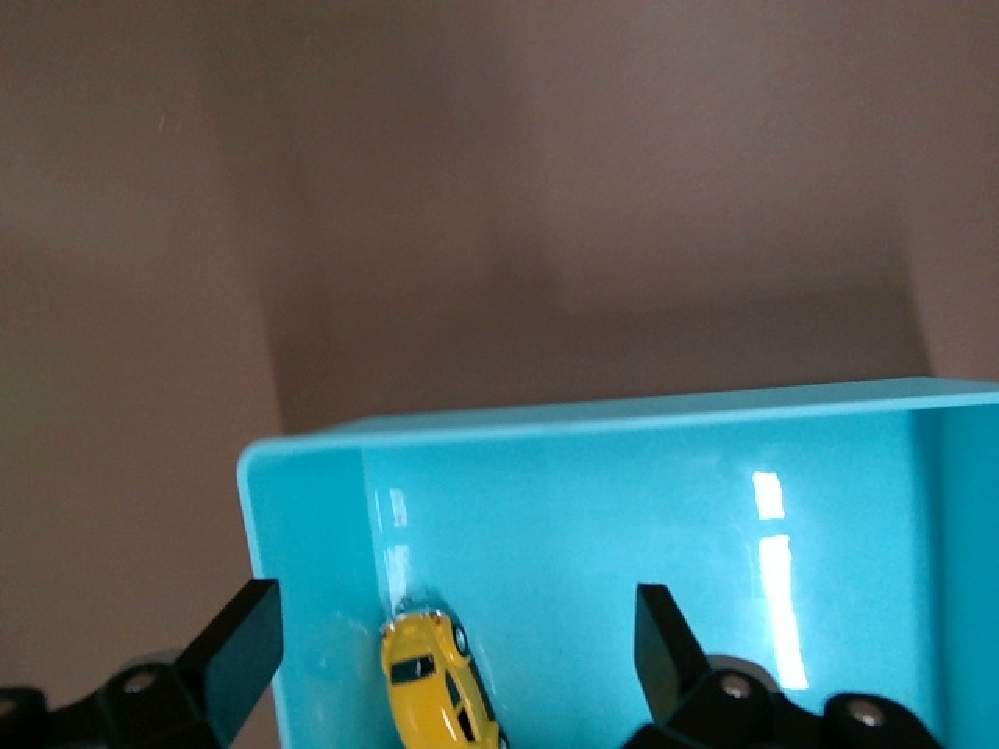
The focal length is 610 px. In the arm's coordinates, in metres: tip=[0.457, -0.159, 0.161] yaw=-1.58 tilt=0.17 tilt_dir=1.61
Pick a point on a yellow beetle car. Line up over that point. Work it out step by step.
Yellow beetle car: pixel (439, 699)
Going straight down, the gripper lands at: (530, 450)
Offset right in the picture ≈ -0.047 m
Offset up in the picture ≈ -0.130 m
Picture right, in the arm's axes = (cos(yaw), sin(yaw)) = (cos(-1.58), sin(-1.58)) = (-0.009, -1.000)
Picture up, in the arm's axes = (-sin(yaw), cos(yaw)) = (1.000, -0.009)
Move = offset right × picture right + offset up × picture up = -0.047 × (-0.009, -1.000) + (-0.130) × (1.000, -0.009) = (-0.130, 0.048) m
Target = tip + move = (0.457, -0.159) + (-0.130, 0.048) = (0.327, -0.111) m
Length of the move = √((-0.130)² + 0.048²) = 0.139 m
Lined up before the move (within 0.02 m)? 0.139 ≥ 0.02, so no
